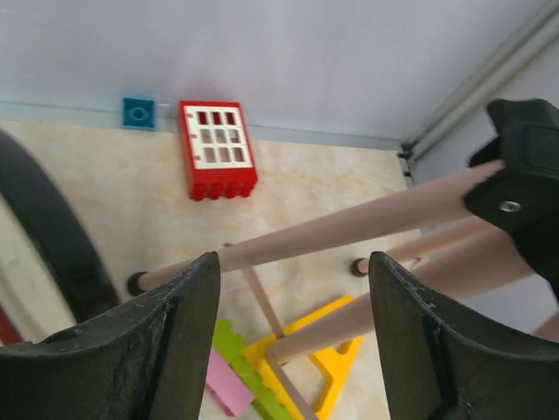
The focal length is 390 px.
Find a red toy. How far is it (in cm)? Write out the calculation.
Position in the image: (221, 172)
Edges: (183, 154), (249, 142)
Apparent size = sqrt((249 - 183)**2 + (154 - 142)**2) = 67 px
True size ~ 6.6 cm
Depth = focal length * true size / apparent size = 390 * 6.6 / 67 = 38.4 cm
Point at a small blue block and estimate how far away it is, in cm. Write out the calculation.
Position in the image: (138, 107)
Edges: (123, 113), (154, 114)
Apparent size = sqrt((154 - 123)**2 + (114 - 113)**2) = 31 px
True size ~ 3.0 cm
Depth = focal length * true size / apparent size = 390 * 3.0 / 31 = 37.7 cm
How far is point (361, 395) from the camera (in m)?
0.365
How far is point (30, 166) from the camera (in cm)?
15.3
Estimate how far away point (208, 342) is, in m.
0.124
